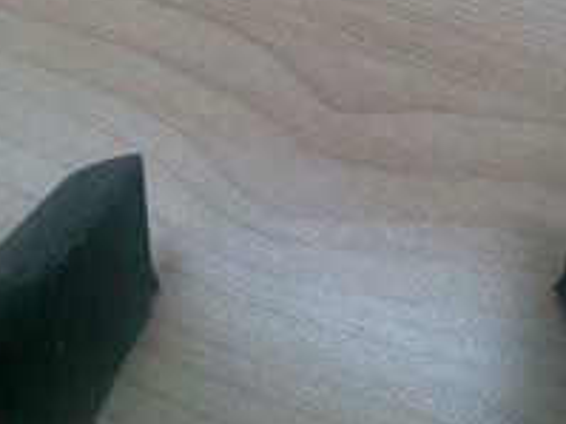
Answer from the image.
From the camera's point of view, which is nearer: the surface at 536,263 or the surface at 197,15? Tell me briefly.

Going with the surface at 536,263.

Along the viewing direction, how far away is the surface at 484,365? Roughly is fine. Tell me briefly.

Depth: 10 cm.

If I'm looking through this camera, how far away is the surface at 27,46? Roughly is fine. Tell me briefly.

Maybe 13 cm.

